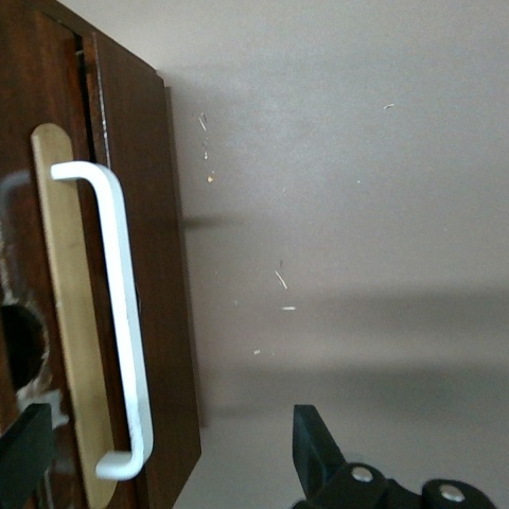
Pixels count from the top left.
fingertips—the white handle seen at (119, 466) distance?
(A) 7.2 centimeters
(B) 13.9 centimeters
(C) 27.2 centimeters
A
